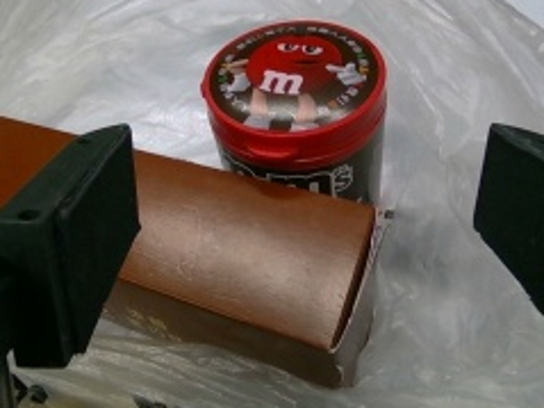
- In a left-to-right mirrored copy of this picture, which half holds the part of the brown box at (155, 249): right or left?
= right
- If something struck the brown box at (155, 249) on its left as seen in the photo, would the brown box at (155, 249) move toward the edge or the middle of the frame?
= the middle
